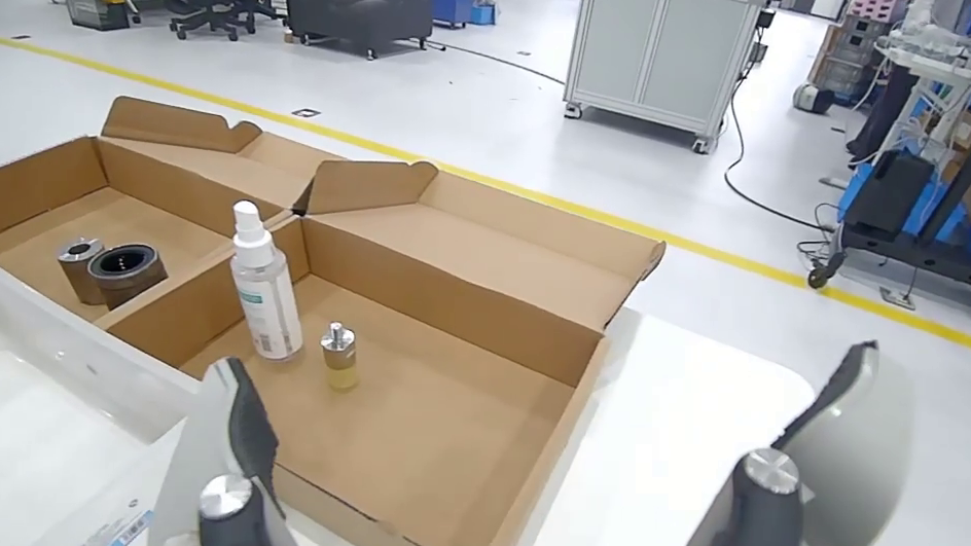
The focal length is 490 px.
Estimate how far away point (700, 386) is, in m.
0.462
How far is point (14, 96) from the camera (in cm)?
213.8
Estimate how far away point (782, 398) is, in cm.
46.4
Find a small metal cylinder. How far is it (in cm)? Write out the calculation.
Position in the image: (78, 266)
Edge pixels: (79, 239), (81, 301)
Span in the image = sqrt((81 - 79)**2 + (301 - 239)**2) = 62 px
Actual span ~ 5.7 cm
Distance = focal length * actual span / span in the image = 490 * 5.7 / 62 = 45.0 cm
